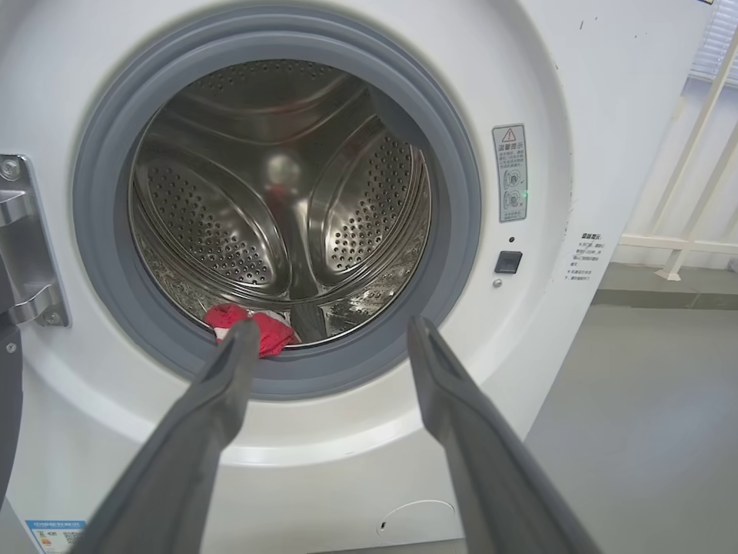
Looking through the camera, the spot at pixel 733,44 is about 101.2 cm away.
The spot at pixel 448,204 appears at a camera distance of 31.9 cm.
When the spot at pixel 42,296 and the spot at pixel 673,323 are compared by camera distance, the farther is the spot at pixel 673,323.
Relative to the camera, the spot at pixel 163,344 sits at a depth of 32.0 cm.
